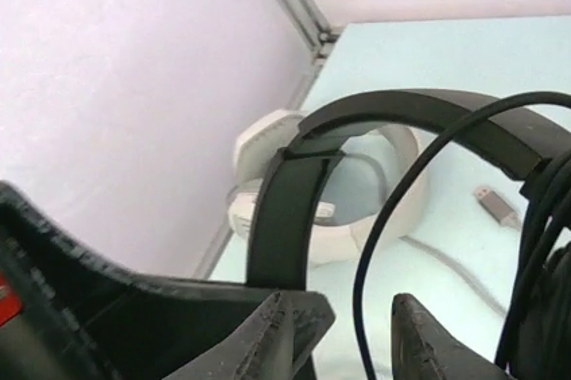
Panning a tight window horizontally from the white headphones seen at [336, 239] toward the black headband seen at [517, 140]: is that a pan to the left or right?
right
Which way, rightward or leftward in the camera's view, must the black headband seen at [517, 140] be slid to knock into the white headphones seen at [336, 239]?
leftward
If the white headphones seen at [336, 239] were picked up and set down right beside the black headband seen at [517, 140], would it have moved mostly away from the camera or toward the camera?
toward the camera
